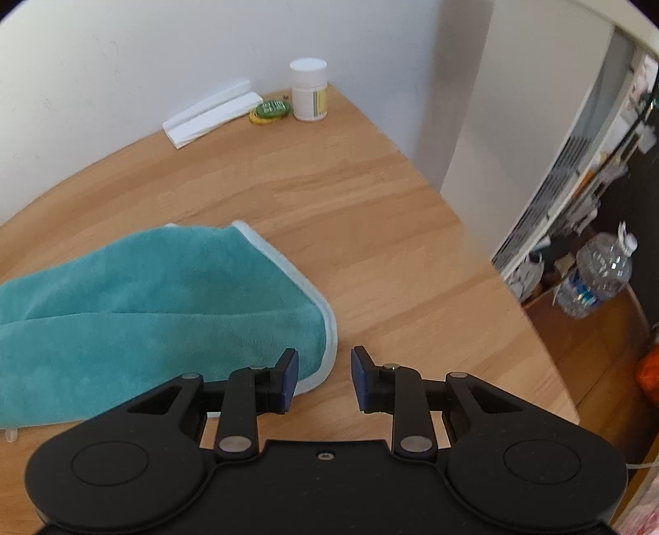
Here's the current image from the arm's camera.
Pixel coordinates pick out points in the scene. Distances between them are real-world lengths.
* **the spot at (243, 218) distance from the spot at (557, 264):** 1175 millimeters
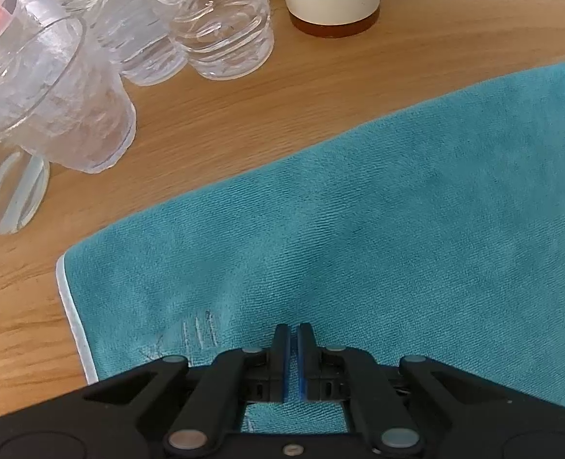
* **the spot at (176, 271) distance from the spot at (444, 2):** 276 millimeters
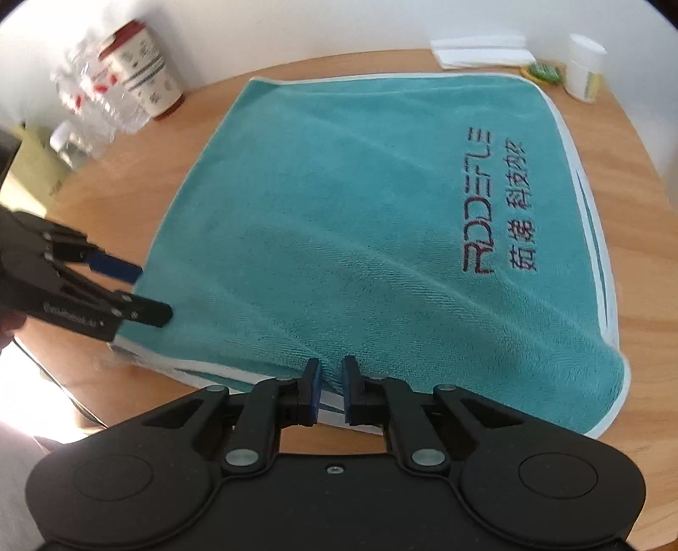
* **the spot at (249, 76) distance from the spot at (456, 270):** 419 millimeters
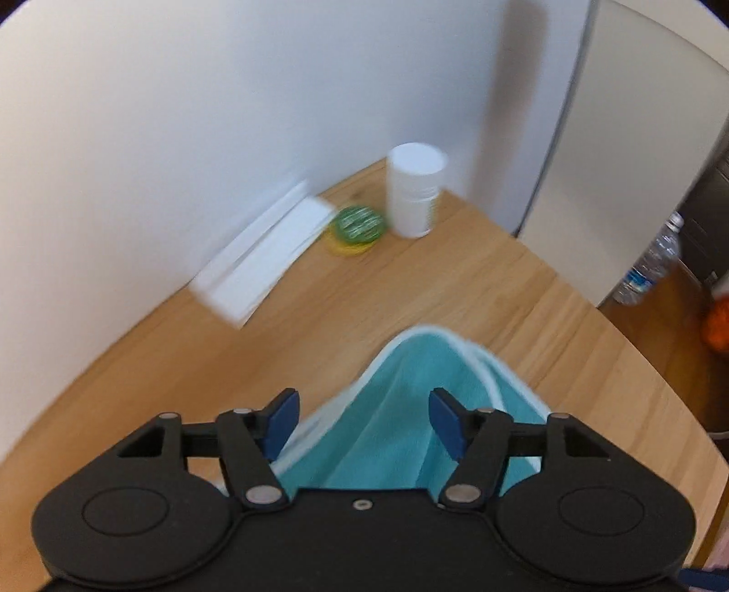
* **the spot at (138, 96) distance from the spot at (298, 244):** 164 millimeters
